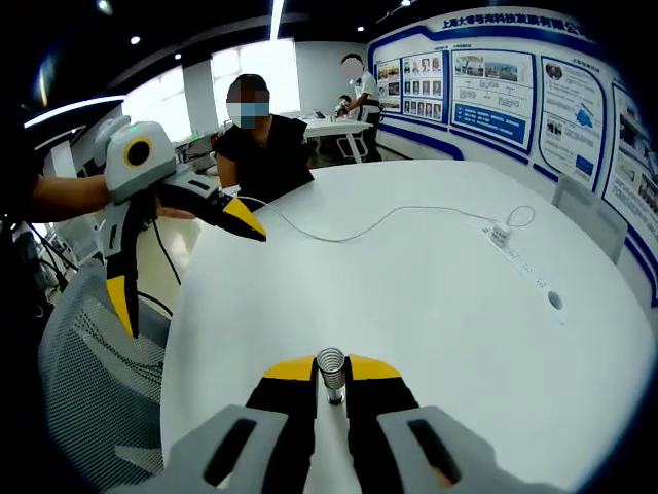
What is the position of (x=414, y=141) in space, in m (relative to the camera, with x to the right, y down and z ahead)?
(1.344, -1.854, 3.024)

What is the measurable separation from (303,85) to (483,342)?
15.689ft

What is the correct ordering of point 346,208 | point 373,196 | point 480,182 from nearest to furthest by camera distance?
1. point 346,208
2. point 373,196
3. point 480,182

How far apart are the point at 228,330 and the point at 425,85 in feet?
11.564

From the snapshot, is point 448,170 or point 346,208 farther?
point 448,170

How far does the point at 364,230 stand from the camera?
0.395 meters

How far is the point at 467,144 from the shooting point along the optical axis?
200.5 centimetres

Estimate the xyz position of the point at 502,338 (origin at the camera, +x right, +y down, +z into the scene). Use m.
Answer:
(0.215, 0.106, 0.198)

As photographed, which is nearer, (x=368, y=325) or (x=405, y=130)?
(x=368, y=325)

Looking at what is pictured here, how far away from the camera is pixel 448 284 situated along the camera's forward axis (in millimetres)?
278

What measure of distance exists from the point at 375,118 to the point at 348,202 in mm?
2249

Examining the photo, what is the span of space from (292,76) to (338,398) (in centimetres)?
482.7

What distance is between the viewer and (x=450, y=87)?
1801 millimetres

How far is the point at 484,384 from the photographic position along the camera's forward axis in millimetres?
161

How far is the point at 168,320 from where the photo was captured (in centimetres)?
25.2

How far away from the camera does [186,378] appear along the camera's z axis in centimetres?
18.5

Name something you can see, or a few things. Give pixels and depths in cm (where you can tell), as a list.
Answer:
- mesh chair (94,391)
- spring (329,362): 11.5 cm

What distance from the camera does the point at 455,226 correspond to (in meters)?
0.390
